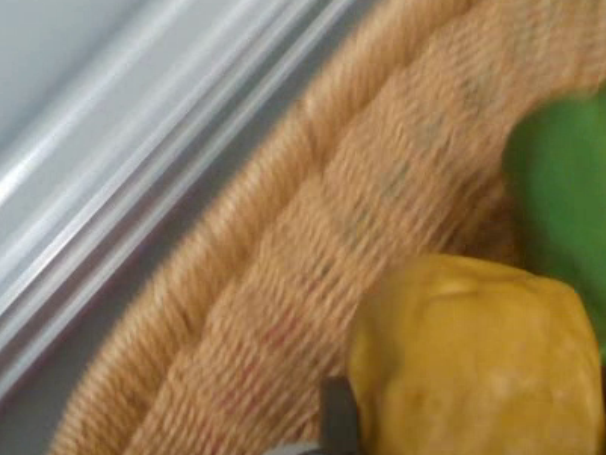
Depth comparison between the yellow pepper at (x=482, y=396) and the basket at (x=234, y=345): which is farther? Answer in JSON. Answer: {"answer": "basket"}
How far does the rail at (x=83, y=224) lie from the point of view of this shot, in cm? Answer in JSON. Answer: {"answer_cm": 33}
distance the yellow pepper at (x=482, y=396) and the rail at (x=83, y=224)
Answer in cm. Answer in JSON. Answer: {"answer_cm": 21}
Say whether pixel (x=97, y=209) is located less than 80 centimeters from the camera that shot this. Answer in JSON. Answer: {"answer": true}
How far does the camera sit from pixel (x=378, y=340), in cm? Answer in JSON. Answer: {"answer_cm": 18}
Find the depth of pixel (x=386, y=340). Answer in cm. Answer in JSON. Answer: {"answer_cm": 17}
